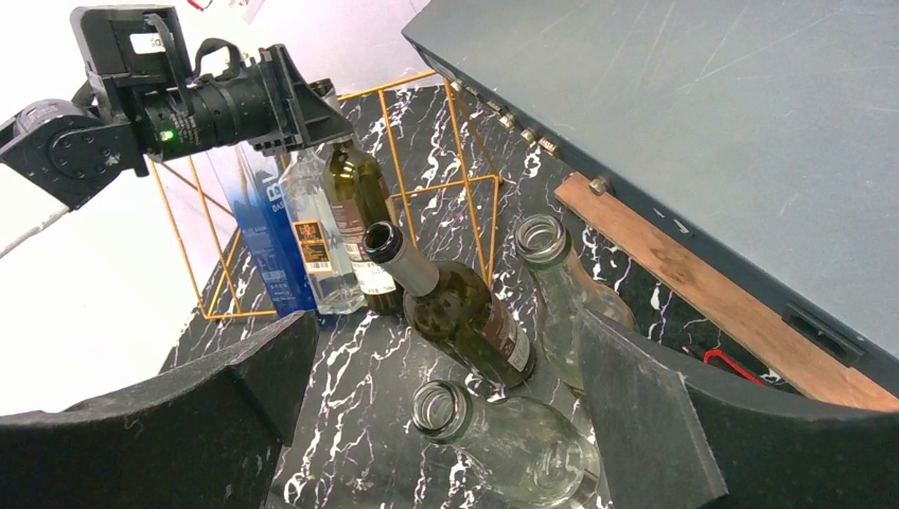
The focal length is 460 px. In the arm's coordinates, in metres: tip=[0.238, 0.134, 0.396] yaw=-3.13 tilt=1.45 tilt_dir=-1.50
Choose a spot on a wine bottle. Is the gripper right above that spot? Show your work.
Wine bottle: pixel (354, 185)
Going straight down, the gripper lands at: (522, 391)
Gap right in the image ≈ -0.210 m
Gap up in the image ≈ 0.300 m
Image right, in the arm's axes = (cos(yaw), sin(yaw)) = (cos(-3.13), sin(-3.13)) = (-1.000, -0.012)
Image up, in the arm's axes = (-sin(yaw), cos(yaw)) = (0.012, -1.000)
Move = gap right × image right + gap up × image up = -0.210 × (-1.000, -0.012) + 0.300 × (0.012, -1.000) = (0.214, -0.297) m
Target = tip + move = (0.238, 0.134) + (0.214, -0.297) = (0.452, -0.163) m
Length of the move = √(0.214² + (-0.297)²) = 0.366 m
Lined up (within 0.02 m)? 0.366 ≥ 0.02, so no
